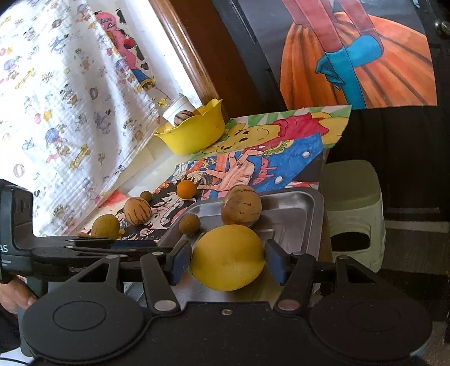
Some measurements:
Input: For a 2 inches opening, is the small brown fruit at (189, 223) narrow enough? (Y/N)
Output: Y.
Input: I'd like to know which is nearer the camera: the metal tray or the cartoon poster at (361, 53). Tell me briefly.
Output: The metal tray is closer.
Input: Estimate depth: the small brown fruit at (189, 223). Tell me briefly.
Output: Maybe 10.5 inches.
